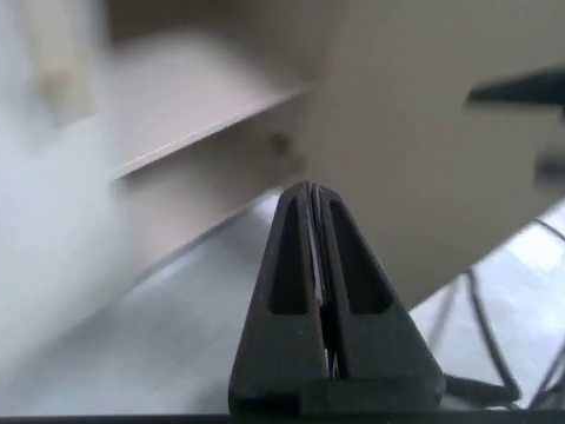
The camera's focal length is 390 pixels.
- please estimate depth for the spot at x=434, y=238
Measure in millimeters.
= 701
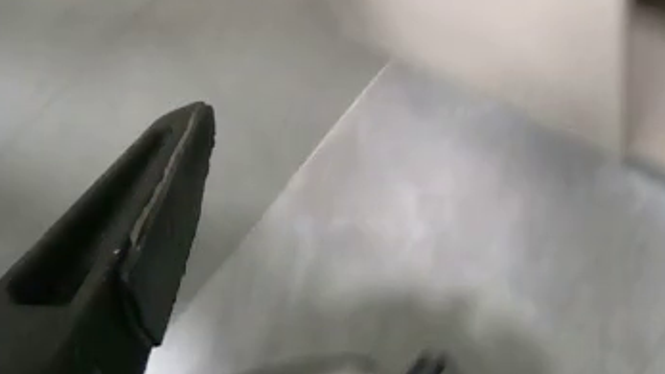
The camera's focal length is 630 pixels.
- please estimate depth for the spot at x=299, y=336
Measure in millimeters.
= 892
